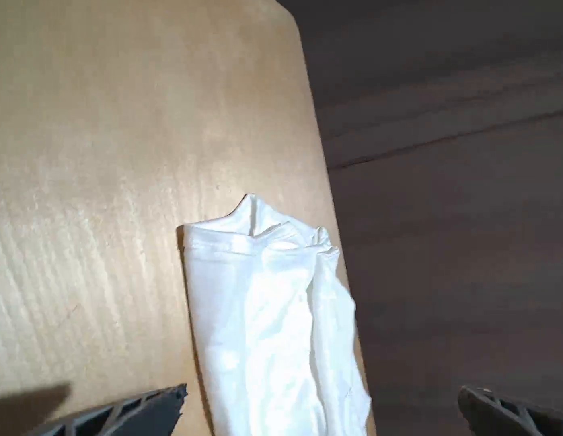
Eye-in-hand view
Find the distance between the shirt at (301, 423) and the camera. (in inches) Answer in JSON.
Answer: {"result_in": 11.3}
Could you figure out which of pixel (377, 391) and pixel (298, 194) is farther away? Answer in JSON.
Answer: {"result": "pixel (377, 391)"}
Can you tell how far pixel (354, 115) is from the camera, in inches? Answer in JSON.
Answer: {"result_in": 38.4}
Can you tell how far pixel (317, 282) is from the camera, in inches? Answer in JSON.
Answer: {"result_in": 13.7}
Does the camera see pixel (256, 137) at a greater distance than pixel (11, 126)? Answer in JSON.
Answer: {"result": true}
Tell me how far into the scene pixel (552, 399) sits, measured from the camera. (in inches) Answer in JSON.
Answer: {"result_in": 29.3}
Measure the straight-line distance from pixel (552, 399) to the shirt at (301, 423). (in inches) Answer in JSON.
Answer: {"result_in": 31.3}
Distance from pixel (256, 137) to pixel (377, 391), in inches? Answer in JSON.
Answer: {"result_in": 33.7}
